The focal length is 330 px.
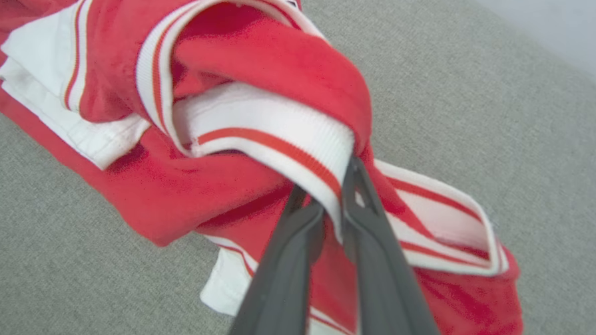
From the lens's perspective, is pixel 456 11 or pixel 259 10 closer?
pixel 259 10

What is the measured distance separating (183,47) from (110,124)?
0.260 ft

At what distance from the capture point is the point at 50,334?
19.2 cm

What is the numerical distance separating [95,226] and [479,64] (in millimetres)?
311

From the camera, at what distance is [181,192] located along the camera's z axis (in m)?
0.13

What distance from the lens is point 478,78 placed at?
0.851 feet

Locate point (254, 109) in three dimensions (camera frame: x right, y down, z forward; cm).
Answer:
(-1.4, -1.8, 10.3)

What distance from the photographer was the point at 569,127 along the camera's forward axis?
25.2 centimetres

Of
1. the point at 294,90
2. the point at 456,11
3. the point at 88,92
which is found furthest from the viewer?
the point at 456,11

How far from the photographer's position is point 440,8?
29.0cm

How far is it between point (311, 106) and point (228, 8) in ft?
0.15

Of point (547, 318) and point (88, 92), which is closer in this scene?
point (88, 92)

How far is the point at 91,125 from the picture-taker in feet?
0.55

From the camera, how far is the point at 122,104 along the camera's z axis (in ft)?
0.51

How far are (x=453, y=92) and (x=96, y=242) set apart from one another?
26.9 cm

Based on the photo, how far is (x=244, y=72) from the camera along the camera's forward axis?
9.9 centimetres

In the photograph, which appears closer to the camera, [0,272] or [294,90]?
[294,90]

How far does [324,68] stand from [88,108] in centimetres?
12.1

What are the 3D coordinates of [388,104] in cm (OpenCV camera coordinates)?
(6.9, -4.8, 23.9)

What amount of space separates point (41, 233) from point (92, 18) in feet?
0.43

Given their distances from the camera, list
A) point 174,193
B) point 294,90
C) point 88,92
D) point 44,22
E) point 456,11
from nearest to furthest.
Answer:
point 294,90 < point 174,193 < point 88,92 < point 44,22 < point 456,11

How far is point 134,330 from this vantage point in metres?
0.19

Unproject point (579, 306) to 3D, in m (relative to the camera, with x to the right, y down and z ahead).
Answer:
(0.189, 0.095, 0.201)
